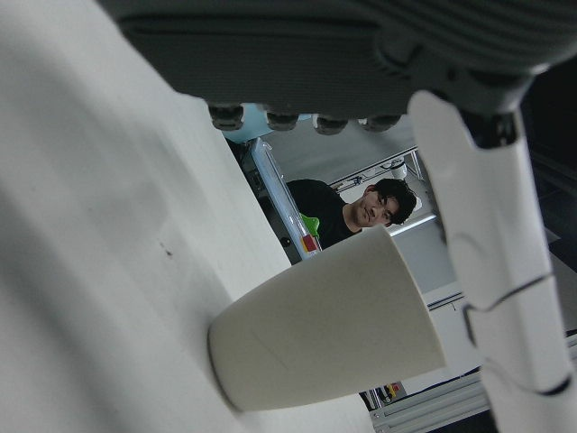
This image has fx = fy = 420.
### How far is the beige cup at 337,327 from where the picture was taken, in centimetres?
It's about 18.6 centimetres away.

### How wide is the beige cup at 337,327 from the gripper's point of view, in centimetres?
6.6 centimetres

